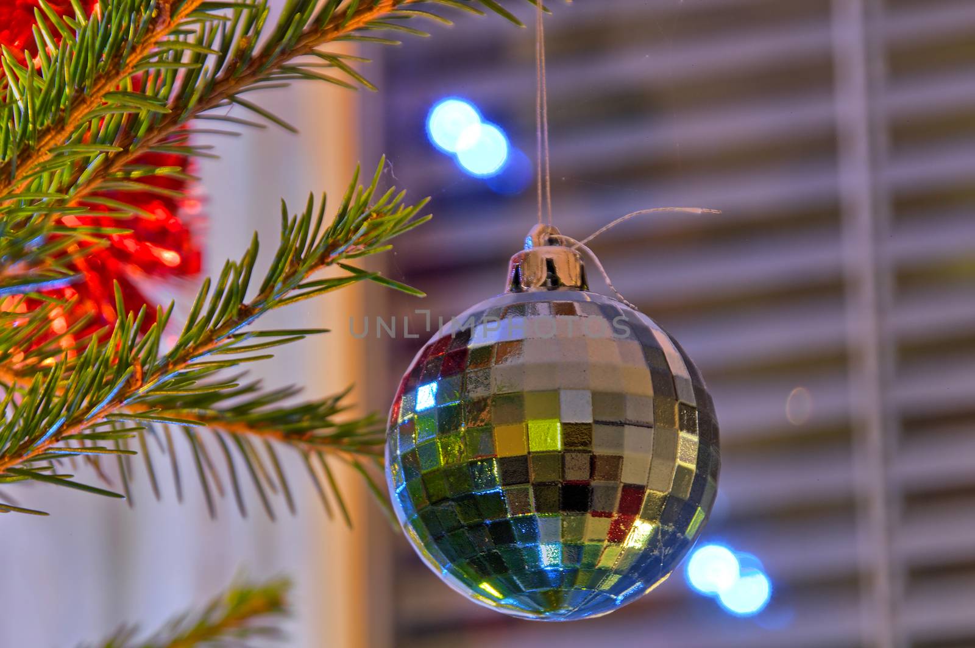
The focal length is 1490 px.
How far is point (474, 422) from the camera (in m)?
0.216
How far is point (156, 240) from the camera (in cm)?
26.0
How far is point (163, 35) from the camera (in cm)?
18.9
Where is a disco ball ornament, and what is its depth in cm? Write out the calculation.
Position in the image: (553, 446)
Endpoints: (538, 226), (565, 618)
Size in the image = sqrt((565 - 538)^2 + (618 - 226)^2) = 393 px
True size: about 5.7 cm
Depth = focal length * true size / size in the image = 1490 * 5.7 / 393 = 21.6 cm
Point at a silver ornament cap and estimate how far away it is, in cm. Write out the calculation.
Position in the image: (546, 264)
Endpoints: (509, 263), (585, 266)
Size in the image = sqrt((585 - 509)^2 + (266 - 263)^2) = 76 px
True size: about 1.2 cm
Depth = focal length * true size / size in the image = 1490 * 1.2 / 76 = 23.5 cm
